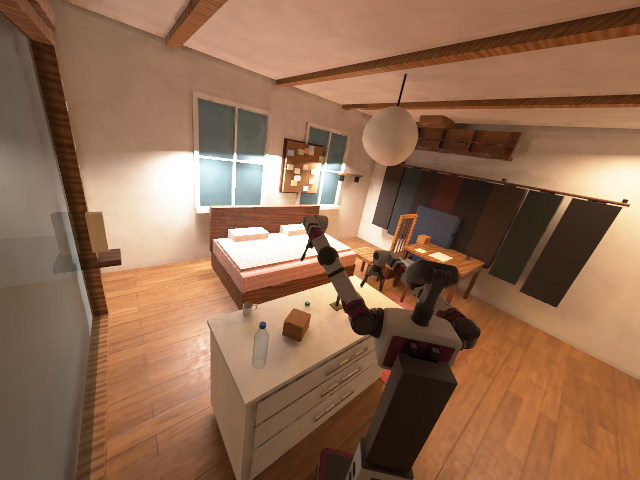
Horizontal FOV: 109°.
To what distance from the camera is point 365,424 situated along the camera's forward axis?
1872 millimetres

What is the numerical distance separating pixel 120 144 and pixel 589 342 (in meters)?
6.607

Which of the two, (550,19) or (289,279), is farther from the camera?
(289,279)

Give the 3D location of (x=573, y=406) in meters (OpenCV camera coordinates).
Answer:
(2.613, 1.717, 2.371)

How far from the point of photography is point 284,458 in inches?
62.26

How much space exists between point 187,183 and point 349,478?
3.549 metres

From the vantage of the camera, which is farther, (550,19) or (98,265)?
(98,265)

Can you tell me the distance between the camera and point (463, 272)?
3200 mm

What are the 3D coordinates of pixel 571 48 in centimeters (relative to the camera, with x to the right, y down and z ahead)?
(159.9, -121.8, 146.2)

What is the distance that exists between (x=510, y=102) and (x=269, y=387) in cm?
349.6

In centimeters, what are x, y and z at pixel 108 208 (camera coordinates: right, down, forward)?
(-261.6, -39.0, 284.4)

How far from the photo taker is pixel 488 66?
1886 millimetres

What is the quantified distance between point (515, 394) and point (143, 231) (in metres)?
4.841

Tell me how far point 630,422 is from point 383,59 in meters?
4.306

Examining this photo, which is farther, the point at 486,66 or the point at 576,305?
the point at 576,305

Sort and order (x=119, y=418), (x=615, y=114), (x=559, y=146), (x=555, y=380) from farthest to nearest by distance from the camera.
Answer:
1. (x=559, y=146)
2. (x=555, y=380)
3. (x=615, y=114)
4. (x=119, y=418)

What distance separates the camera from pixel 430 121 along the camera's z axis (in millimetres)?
3928

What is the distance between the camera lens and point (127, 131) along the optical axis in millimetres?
2687

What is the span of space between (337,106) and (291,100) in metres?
1.009

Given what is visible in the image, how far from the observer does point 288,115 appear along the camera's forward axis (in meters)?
3.801

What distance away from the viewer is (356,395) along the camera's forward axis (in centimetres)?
202.2

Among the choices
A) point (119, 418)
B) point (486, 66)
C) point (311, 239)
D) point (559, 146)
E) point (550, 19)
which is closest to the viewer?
point (311, 239)

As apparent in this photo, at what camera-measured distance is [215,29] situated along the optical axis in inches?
83.65
